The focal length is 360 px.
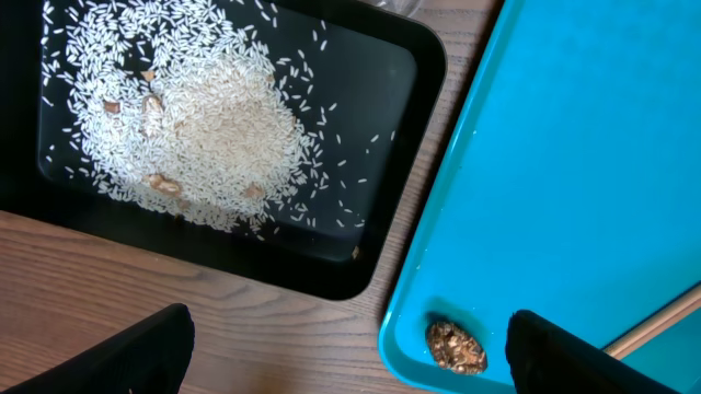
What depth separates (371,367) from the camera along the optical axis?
0.318 meters

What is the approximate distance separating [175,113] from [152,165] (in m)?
0.043

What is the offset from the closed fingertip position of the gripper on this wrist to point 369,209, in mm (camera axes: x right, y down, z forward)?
(15, -25, 173)

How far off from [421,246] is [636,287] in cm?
18.3

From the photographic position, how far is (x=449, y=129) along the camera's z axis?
0.830 feet

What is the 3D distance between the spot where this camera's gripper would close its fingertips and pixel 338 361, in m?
0.248

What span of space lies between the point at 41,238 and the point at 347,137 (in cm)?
26.0

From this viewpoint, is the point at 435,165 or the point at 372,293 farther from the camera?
the point at 372,293

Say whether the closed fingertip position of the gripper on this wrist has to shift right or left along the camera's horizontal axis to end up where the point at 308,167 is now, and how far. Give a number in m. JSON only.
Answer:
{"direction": "left", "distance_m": 0.030}

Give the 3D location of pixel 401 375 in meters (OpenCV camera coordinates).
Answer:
(0.042, 0.150, 0.298)

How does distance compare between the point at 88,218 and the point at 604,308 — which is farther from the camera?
the point at 604,308

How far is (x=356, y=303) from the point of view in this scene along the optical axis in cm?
29.8

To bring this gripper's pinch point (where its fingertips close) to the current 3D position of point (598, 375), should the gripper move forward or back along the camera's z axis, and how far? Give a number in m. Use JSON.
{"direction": "back", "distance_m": 0.033}

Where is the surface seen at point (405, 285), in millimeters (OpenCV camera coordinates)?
(43, 70, 284)

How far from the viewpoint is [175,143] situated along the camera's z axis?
0.828ft

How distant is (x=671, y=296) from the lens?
29.0cm

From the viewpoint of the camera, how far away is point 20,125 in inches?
9.56

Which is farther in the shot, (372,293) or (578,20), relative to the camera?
(372,293)

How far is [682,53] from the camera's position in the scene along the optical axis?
234 millimetres

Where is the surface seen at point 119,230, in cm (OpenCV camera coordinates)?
(-16.6, 2.3, 25.2)

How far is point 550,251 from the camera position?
0.914 feet

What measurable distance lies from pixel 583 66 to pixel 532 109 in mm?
42

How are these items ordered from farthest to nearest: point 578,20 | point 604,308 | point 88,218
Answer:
1. point 604,308
2. point 88,218
3. point 578,20

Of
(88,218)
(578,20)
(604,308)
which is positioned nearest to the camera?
(578,20)

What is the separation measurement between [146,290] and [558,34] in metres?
0.365

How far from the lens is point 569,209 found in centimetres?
26.8

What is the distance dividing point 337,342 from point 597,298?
0.220 meters
